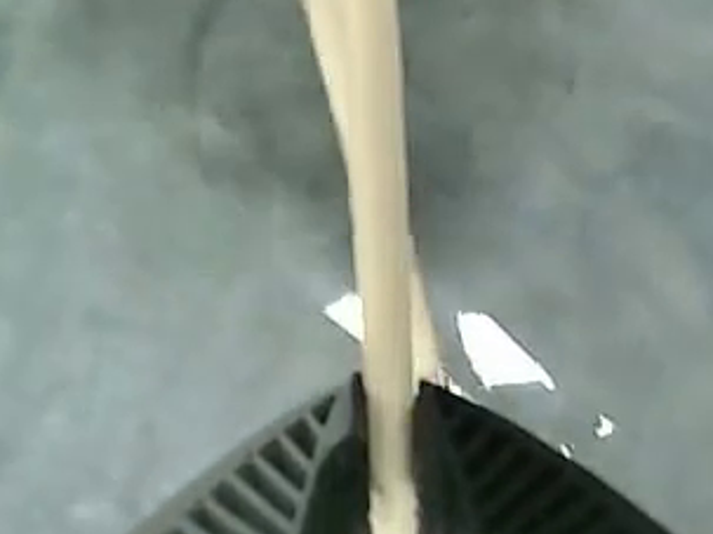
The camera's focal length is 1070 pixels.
> Where along the depth axis is point [125, 354], counting from the camera?
(A) 5 in
(B) 3 in
(A)
> So how far away from us is point [187, 354] in this picture?
(A) 5 in
(B) 16 in
(C) 28 in
(D) 9 in
(A)
> What's the range from the camera to point [422, 504]?
(A) 9 in
(B) 2 in
(C) 5 in
(D) 18 in
(C)
> Quick sanity check: point [142, 422] more than 2 in out from the camera?
(A) Yes
(B) No
(A)
